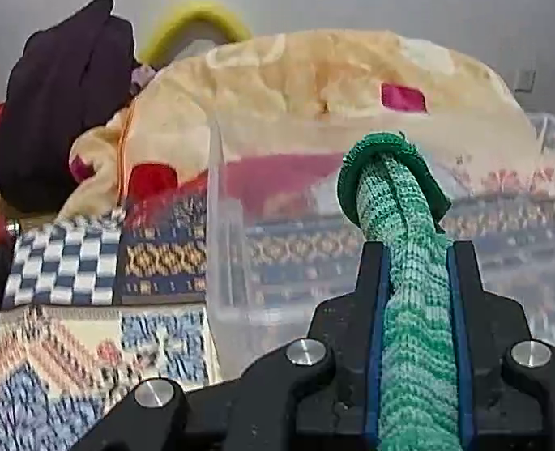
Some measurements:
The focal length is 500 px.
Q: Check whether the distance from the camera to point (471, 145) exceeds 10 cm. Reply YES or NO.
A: YES
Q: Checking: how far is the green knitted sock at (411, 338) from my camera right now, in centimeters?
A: Somewhere near 8.7 cm.
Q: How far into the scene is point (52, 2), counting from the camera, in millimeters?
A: Close to 1426 mm.
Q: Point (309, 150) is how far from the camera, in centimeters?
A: The camera is 33.9 cm from point (309, 150).
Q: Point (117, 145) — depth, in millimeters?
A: Depth: 747 mm.
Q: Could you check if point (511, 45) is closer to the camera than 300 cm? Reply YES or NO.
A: YES
